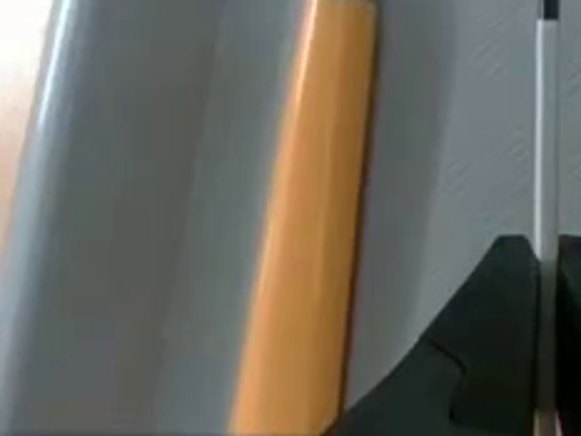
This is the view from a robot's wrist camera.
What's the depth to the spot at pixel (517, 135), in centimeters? 11.7 cm.
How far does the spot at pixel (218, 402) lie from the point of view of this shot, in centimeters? 14.3 cm.
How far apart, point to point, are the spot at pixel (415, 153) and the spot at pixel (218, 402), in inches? 2.1 in.
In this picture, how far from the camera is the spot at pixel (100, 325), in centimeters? 14.6 cm.
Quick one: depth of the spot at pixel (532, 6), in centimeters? 11.7 cm.
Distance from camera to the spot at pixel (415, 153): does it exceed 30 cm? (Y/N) N.
